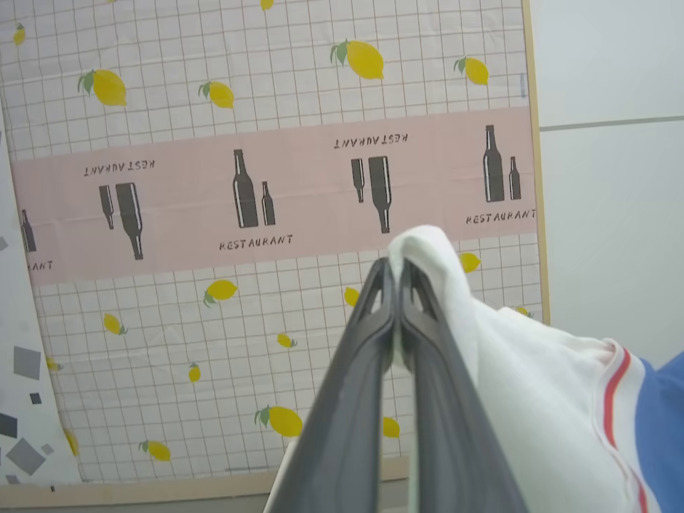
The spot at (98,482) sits 0.991 metres from the camera.
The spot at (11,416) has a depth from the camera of 0.983 metres.
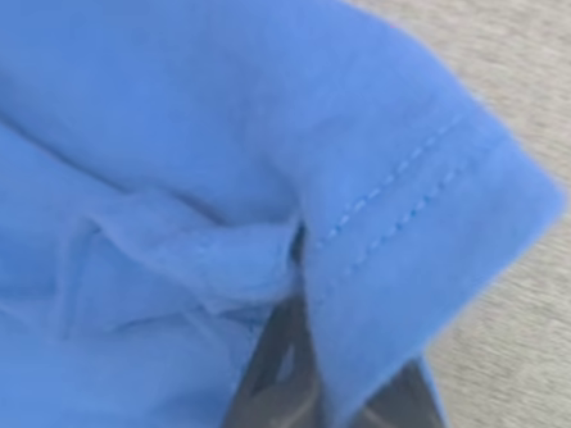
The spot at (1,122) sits 0.138 metres from the camera.
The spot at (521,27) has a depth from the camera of 0.145 metres.
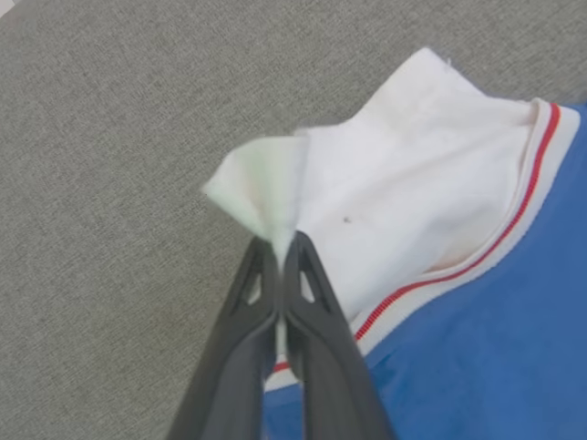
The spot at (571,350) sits 0.180 metres from the camera.
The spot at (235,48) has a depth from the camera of 0.204 metres.
